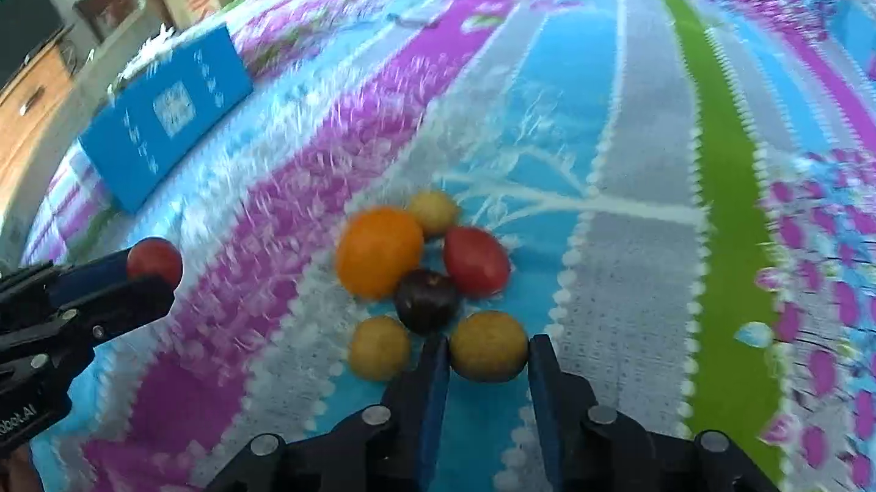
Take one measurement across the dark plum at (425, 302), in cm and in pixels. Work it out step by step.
True size: about 2.5 cm
Edges: (404, 324), (450, 278)
Apparent size = sqrt((450 - 404)^2 + (324 - 278)^2) = 65 px
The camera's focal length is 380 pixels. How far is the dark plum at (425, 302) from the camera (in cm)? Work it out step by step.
Depth = focal length * true size / apparent size = 380 * 2.5 / 65 = 14.6 cm
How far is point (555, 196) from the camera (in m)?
0.182
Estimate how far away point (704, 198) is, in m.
0.173
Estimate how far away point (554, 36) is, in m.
0.295
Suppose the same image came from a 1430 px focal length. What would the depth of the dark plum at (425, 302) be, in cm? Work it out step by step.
Depth = focal length * true size / apparent size = 1430 * 2.5 / 65 = 55.0 cm
